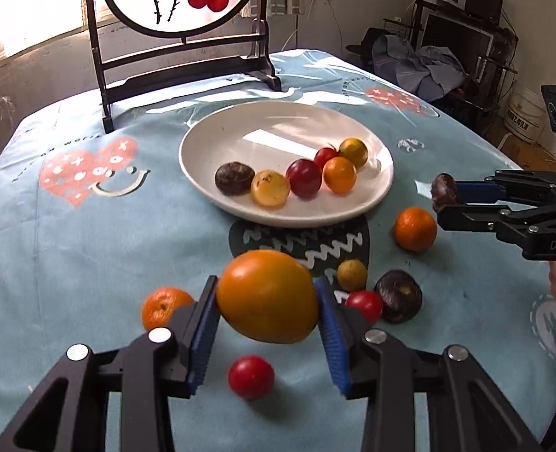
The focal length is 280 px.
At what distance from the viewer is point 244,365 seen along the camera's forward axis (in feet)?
0.545

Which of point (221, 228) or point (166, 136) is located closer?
point (221, 228)

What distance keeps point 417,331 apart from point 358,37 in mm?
1558

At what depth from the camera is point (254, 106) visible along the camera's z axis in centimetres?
40.2

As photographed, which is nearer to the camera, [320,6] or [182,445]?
[182,445]

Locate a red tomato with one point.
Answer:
(250, 377)

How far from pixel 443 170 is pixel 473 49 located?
1.302m

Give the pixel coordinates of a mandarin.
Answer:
(163,307)

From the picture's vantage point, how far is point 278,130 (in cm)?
39.9

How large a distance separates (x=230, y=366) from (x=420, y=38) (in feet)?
6.003

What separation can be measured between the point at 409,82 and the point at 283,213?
1070mm

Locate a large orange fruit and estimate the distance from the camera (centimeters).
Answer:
[266,295], 9.7 centimeters

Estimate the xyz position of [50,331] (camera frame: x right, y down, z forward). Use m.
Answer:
(-0.195, 0.096, 0.173)

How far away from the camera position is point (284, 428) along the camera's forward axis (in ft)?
0.513

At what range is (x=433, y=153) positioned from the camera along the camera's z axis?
0.386m

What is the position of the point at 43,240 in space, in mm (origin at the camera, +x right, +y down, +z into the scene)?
(-251, 20, 228)

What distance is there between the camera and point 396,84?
1030 mm

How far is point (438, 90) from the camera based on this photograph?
0.908m

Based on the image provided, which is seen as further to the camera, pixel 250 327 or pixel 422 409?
pixel 422 409

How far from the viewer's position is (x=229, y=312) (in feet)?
0.326

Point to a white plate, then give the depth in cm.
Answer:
[220, 130], 37.6 cm
